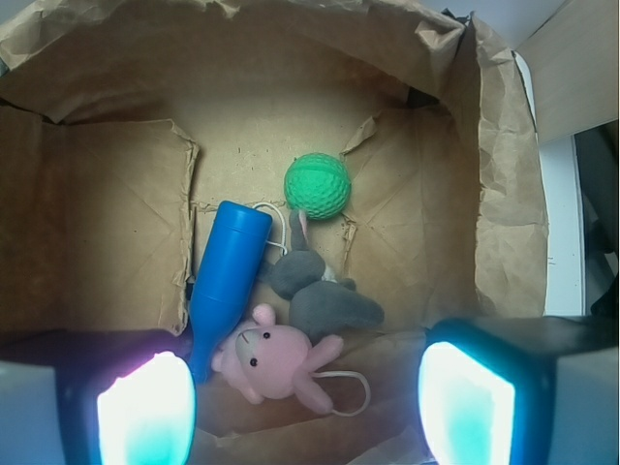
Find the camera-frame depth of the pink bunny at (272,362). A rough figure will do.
approximately 17 cm

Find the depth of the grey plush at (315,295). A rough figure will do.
approximately 18 cm

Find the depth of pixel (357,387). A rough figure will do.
approximately 21 cm

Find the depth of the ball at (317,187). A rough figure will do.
approximately 19 cm

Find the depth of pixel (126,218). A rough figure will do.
approximately 21 cm

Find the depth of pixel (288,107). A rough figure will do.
approximately 22 cm

